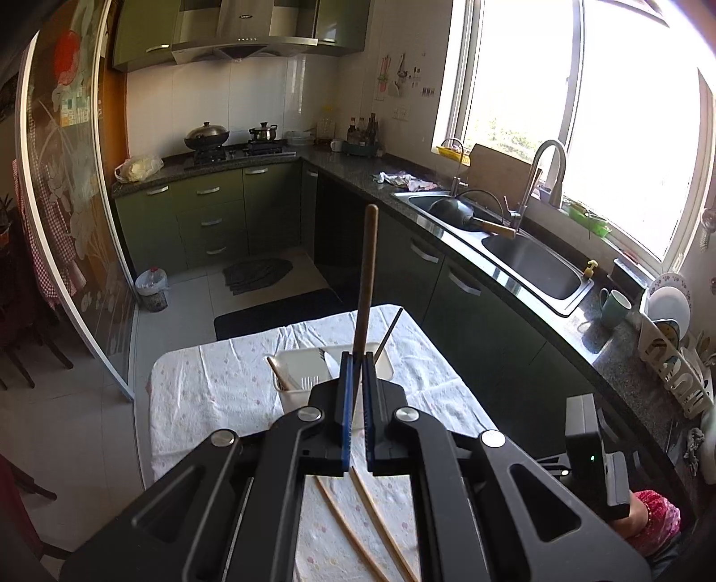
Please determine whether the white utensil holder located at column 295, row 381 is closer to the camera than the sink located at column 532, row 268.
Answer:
yep
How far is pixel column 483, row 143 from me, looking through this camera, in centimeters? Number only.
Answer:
126.3
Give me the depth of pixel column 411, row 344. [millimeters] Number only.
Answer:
579
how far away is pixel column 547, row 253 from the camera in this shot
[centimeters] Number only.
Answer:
87.9
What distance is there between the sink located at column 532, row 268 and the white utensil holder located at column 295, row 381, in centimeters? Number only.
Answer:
102.1
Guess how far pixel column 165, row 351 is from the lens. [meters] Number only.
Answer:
1.278
